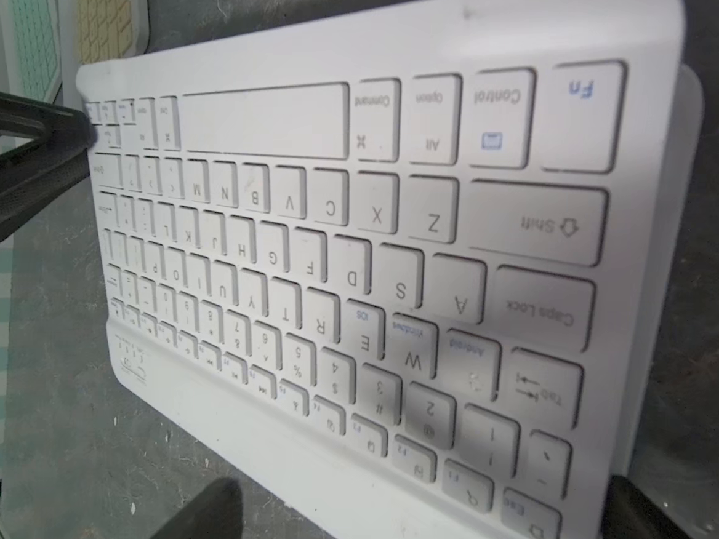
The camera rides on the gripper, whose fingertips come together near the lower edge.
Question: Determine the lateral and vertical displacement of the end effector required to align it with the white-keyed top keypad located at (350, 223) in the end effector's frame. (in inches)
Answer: left 0.8 in, up 1.9 in

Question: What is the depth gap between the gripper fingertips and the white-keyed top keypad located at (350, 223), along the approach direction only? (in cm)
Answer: ~4.9 cm

